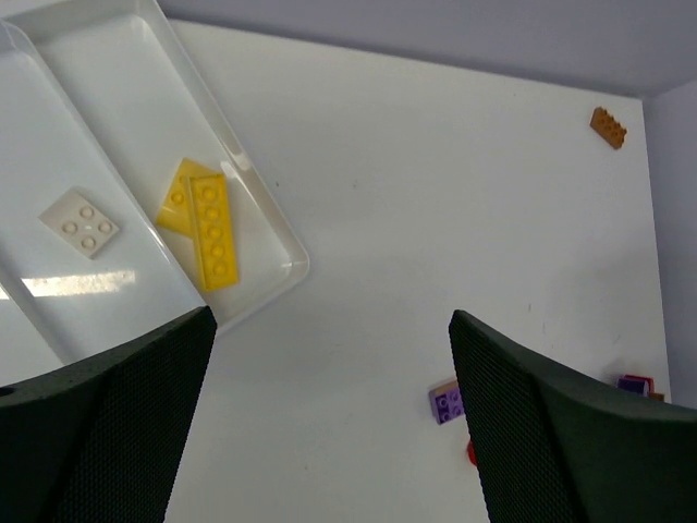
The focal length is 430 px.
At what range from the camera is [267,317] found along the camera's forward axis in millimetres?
391

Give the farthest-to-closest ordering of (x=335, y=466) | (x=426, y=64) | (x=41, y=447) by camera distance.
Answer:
1. (x=426, y=64)
2. (x=335, y=466)
3. (x=41, y=447)

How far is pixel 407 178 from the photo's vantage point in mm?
463

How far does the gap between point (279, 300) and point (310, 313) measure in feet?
0.111

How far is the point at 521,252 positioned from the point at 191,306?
15.43 inches

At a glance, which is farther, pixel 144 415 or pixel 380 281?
pixel 380 281

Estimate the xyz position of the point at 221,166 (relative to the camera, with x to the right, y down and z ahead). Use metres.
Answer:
(-0.111, -0.087, 0.376)

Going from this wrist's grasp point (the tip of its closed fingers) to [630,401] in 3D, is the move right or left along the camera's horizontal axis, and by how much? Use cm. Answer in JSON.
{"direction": "right", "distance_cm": 5.5}

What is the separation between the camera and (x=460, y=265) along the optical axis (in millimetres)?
488

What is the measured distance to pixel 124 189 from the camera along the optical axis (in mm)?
340

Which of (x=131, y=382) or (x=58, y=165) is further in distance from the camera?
(x=58, y=165)

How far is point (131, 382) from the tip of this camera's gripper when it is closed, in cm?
7.0

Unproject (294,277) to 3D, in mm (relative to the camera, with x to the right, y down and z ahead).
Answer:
(-49, 12, 398)

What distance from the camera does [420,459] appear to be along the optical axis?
1.489 ft

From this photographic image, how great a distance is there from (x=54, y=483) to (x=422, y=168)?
0.445m

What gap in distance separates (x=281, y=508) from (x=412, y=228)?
0.303m

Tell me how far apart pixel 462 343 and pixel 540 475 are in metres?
0.056

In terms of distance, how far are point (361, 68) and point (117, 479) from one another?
1.439 ft

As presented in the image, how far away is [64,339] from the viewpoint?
31.9cm

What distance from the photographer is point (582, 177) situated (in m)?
0.587

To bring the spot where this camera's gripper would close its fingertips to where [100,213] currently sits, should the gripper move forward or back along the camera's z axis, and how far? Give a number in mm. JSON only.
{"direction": "forward", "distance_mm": 169}

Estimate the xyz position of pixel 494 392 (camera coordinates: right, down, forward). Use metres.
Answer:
(0.036, 0.032, 0.104)

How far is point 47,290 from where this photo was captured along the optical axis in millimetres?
316

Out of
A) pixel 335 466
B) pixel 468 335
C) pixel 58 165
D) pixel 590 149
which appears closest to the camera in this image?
pixel 468 335

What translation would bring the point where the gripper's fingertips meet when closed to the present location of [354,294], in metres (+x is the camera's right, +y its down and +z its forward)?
(0.013, 0.013, 0.280)

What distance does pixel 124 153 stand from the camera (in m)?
0.343

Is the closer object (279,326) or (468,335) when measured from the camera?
(468,335)
